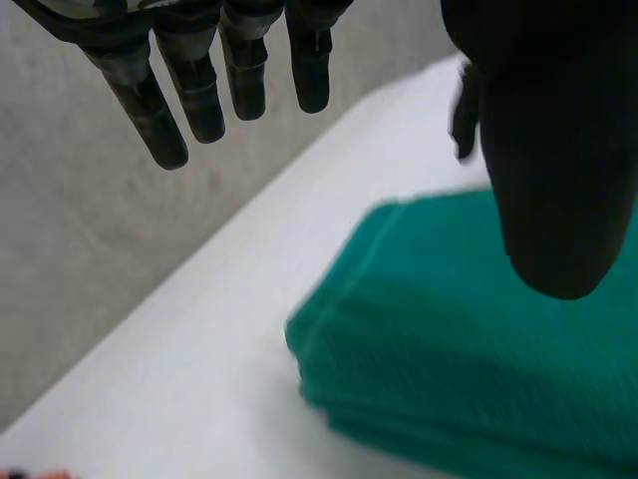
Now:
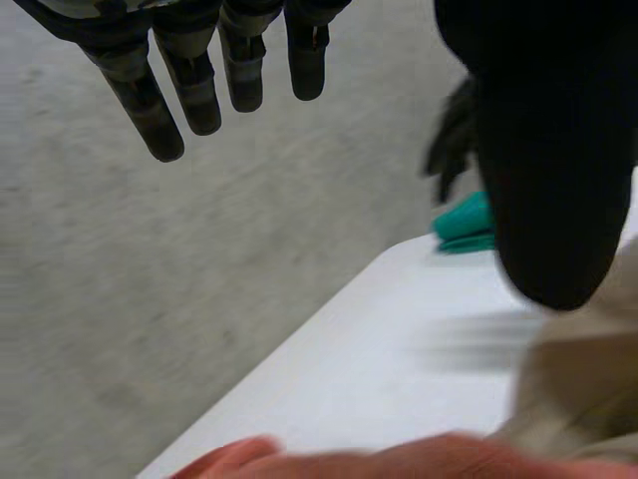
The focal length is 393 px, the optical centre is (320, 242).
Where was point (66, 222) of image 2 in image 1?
[26, 60]
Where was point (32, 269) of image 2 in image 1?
[4, 113]
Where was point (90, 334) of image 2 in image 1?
[79, 178]
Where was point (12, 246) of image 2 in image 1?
out of view
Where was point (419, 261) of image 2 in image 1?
[396, 104]
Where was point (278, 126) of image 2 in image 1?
out of view
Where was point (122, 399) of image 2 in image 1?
[121, 237]
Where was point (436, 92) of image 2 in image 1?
out of view
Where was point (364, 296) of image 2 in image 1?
[342, 140]
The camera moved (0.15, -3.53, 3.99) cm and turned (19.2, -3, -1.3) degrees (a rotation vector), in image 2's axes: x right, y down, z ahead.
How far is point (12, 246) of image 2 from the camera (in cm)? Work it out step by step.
Same point in image 1: out of view, so can't triangulate
Depth ~ 52.2 cm
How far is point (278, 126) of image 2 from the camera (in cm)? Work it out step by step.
Same point in image 1: out of view, so can't triangulate
Depth ~ 82.9 cm
